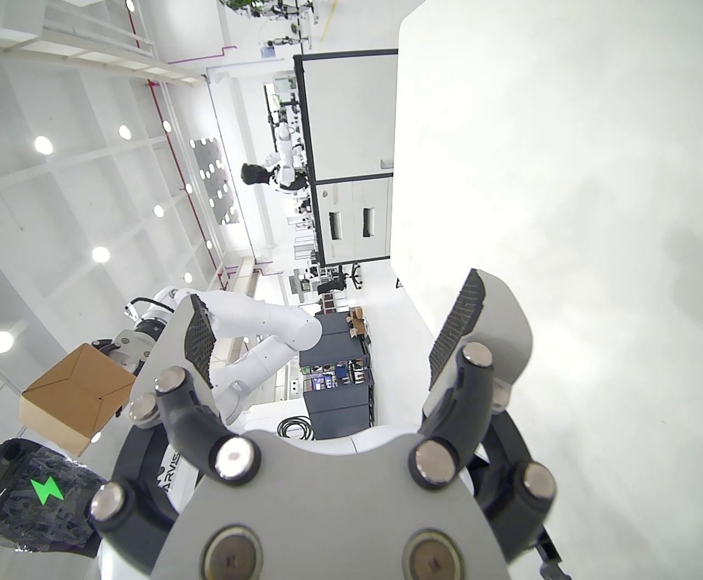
the spot at (100,419) observed depth (cm):
26.8
the spot at (110,93) vs the spot at (423,133) farther:
spot at (110,93)
the spot at (135,239) vs the spot at (519,422) farther:
spot at (135,239)
the spot at (489,272) observed depth (cm):
35.4
distance camera to the spot at (242,276) (cm):
612.3
Distance (the spot at (242,276), the spot at (489,272)) (cm):
630.3
